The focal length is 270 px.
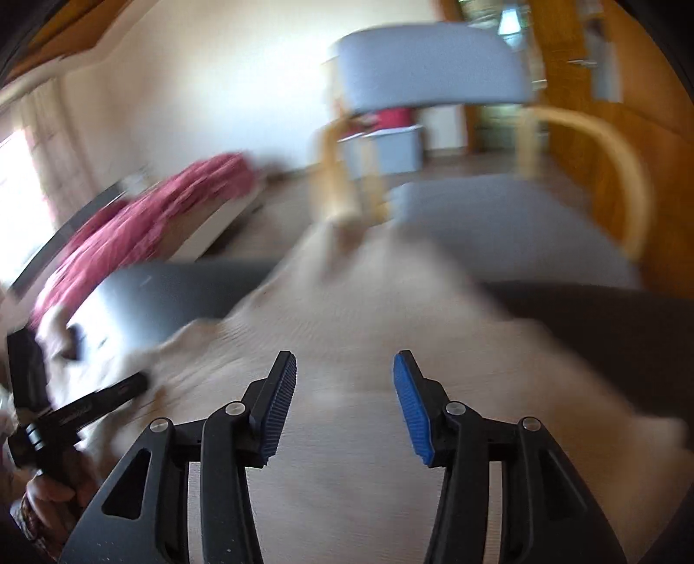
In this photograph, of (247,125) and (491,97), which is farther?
(247,125)

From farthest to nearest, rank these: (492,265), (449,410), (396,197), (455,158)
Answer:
(455,158) → (396,197) → (492,265) → (449,410)

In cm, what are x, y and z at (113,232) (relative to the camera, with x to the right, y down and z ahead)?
(-109.0, -29.0, 91.4)

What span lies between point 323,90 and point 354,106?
1893mm

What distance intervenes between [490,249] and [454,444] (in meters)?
0.377

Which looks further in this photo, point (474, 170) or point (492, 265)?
point (474, 170)

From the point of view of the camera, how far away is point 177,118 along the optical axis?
83.39 inches

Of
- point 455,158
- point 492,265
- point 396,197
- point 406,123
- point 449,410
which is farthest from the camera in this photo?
point 455,158

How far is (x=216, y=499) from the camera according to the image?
0.042 m

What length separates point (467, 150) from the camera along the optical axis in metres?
1.925

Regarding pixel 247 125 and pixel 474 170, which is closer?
pixel 474 170

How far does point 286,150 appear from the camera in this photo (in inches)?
90.71

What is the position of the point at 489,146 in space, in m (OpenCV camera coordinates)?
(1.455, -1.432, 2.053)

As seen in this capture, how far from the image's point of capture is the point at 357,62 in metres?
0.405

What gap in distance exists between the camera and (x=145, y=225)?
1.030 metres

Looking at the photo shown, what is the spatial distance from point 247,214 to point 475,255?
1.968m

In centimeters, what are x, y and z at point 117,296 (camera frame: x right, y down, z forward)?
(-43.8, 0.7, 38.9)

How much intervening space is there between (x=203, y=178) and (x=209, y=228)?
0.324 metres

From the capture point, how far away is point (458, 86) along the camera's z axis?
1.275ft

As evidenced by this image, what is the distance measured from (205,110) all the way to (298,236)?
79.81 inches

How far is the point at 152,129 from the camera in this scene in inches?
87.04

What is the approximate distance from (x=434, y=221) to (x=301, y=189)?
1.887 m

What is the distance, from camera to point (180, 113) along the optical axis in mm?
2078
